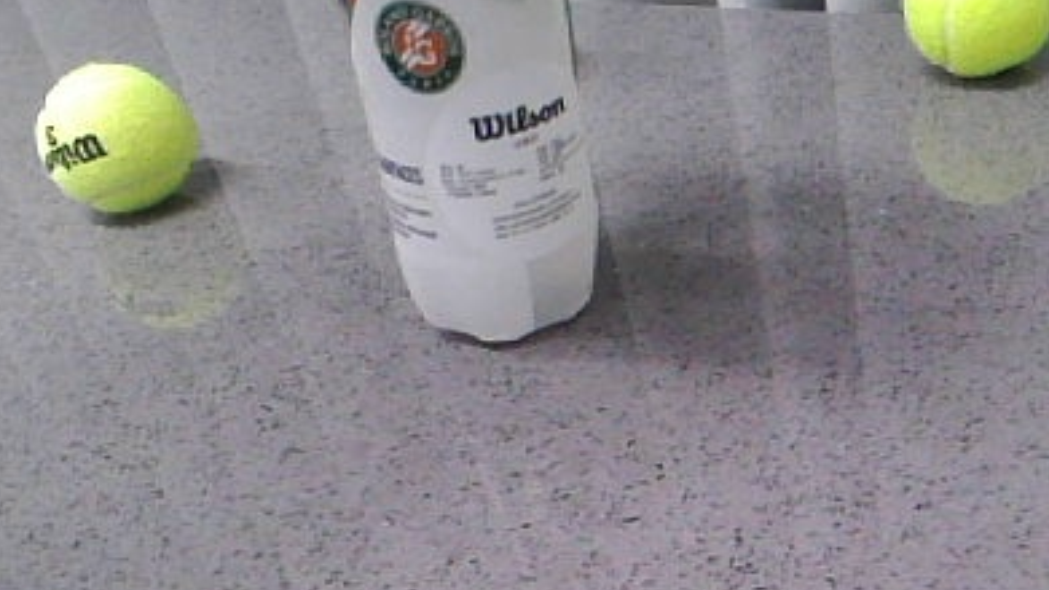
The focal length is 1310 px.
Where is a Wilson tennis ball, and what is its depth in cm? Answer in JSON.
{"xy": [114, 135], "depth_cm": 57.6}
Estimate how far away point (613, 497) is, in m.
0.385
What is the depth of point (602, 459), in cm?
40.1
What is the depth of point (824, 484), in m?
0.374
